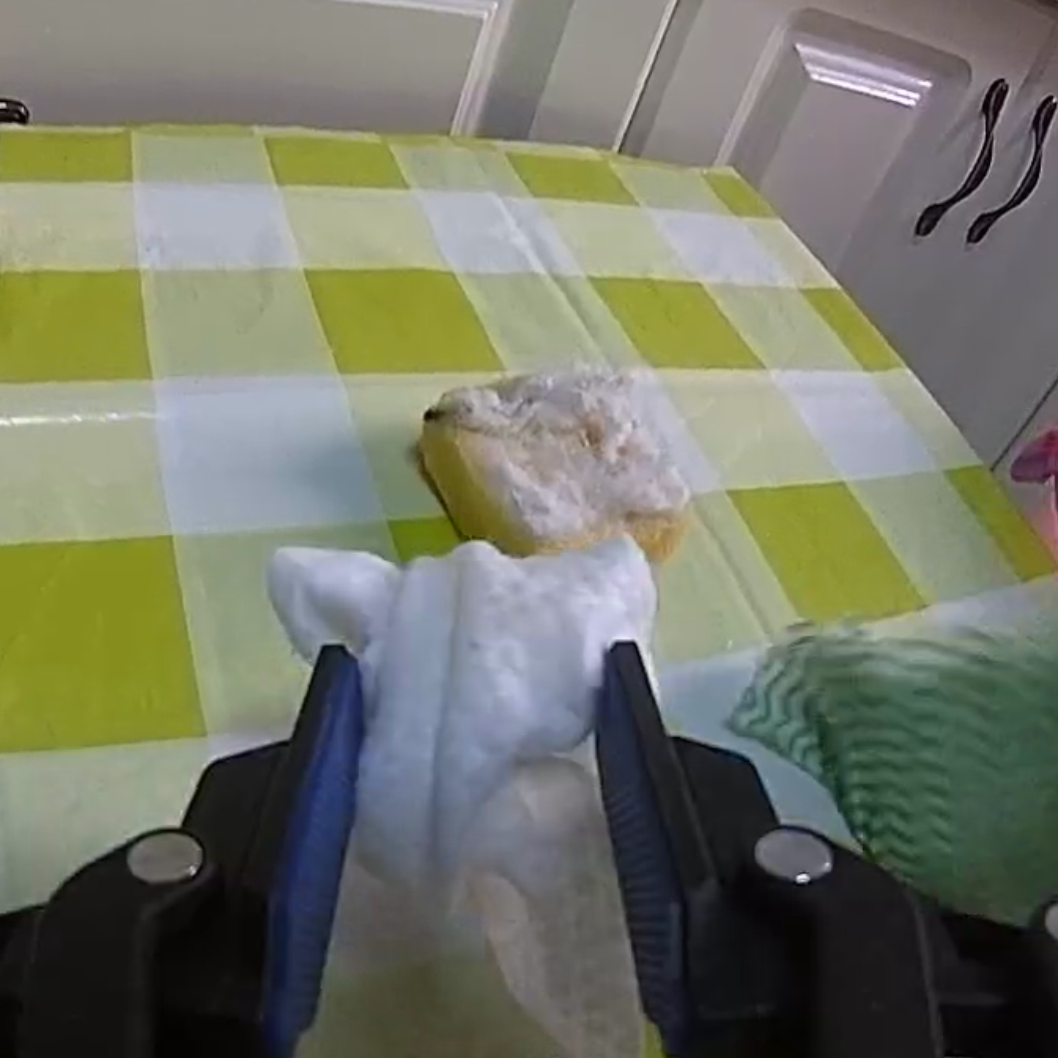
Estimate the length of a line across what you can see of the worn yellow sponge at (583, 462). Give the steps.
True span ≈ 6.9 cm
Edge pixels: (420, 454), (675, 468)
Span in pixels = √((675 − 420)² + (468 − 454)²) = 255 px
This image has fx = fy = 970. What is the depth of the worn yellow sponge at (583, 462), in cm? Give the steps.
Depth = focal length × true span ÷ span in pixels = 970 × 6.9 ÷ 255 = 26.2 cm
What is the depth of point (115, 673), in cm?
20.4
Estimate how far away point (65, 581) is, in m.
0.218
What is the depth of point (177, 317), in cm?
29.6
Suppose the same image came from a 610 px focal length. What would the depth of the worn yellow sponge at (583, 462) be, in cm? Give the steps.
Depth = focal length × true span ÷ span in pixels = 610 × 6.9 ÷ 255 = 16.5 cm
